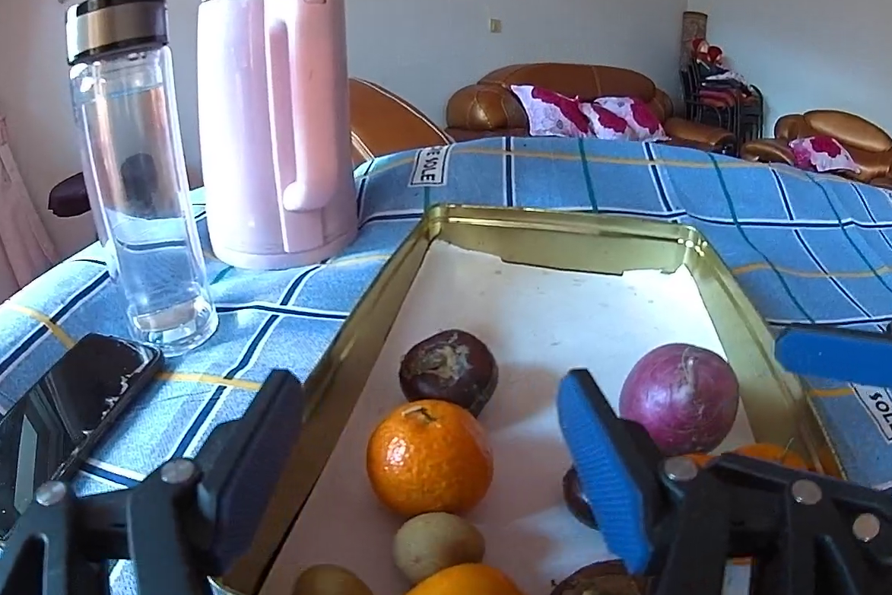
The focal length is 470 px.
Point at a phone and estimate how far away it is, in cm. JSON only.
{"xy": [58, 427], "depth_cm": 17.5}
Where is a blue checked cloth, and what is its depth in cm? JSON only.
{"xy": [822, 233], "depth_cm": 36.0}
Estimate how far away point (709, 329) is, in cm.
25.1
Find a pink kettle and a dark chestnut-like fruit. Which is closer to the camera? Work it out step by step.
Pink kettle: pixel (274, 119), depth ~ 30.5 cm
Dark chestnut-like fruit: pixel (449, 373), depth ~ 19.6 cm
Compare the depths: 19.6 < 30.5
Closer: dark chestnut-like fruit
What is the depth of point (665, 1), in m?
3.478
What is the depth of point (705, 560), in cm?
5.0
